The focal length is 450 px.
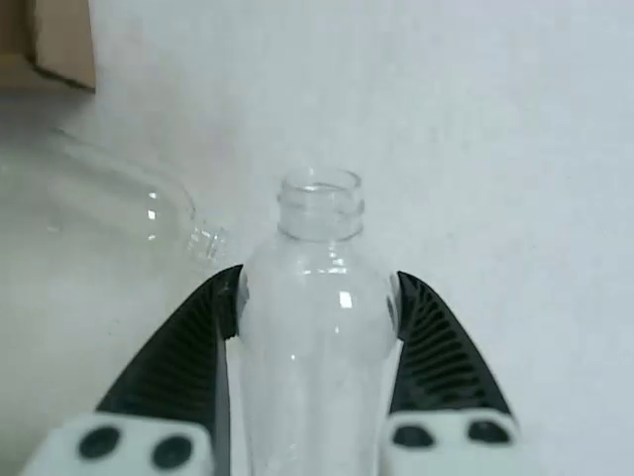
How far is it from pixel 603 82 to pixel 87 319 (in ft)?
0.877

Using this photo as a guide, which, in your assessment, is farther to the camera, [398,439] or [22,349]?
[22,349]

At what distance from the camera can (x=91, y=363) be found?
20.6 cm

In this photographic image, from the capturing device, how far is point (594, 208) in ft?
0.735

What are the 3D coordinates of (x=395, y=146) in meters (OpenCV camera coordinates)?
(0.034, -0.043, 0.209)

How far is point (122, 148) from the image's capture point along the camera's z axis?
196 millimetres

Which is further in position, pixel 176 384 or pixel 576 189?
pixel 576 189

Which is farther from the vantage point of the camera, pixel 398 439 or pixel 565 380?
pixel 565 380

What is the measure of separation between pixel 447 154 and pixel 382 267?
0.062 metres

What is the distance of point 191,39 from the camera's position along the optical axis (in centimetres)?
19.3

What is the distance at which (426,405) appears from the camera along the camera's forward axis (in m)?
0.087

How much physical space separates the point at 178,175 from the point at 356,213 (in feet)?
0.269

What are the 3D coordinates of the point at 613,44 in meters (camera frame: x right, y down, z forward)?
(0.140, -0.094, 0.215)

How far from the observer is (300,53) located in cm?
19.9

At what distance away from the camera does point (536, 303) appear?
0.227m

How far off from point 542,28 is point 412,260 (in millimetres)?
125

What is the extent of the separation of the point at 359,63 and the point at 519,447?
173 mm

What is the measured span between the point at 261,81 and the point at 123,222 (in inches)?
3.44

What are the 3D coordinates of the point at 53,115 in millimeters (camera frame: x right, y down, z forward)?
(-115, -52, 190)

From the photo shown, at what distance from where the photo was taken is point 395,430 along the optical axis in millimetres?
78

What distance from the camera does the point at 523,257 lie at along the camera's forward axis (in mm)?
223
